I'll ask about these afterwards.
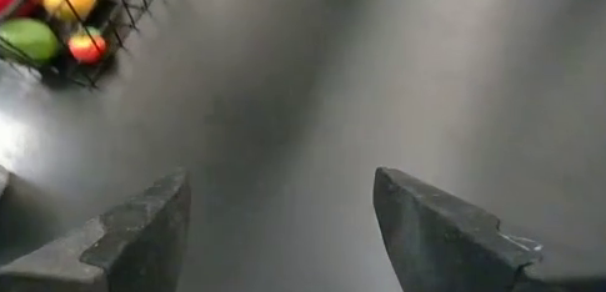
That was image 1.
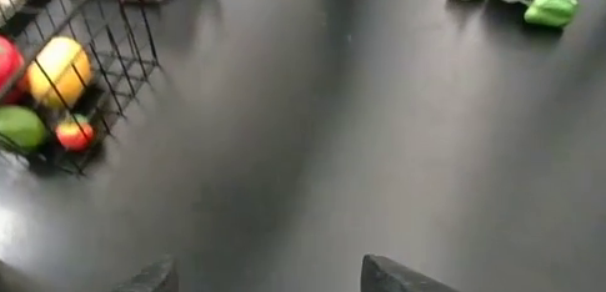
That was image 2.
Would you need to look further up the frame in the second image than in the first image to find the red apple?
no
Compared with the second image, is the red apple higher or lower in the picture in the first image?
higher
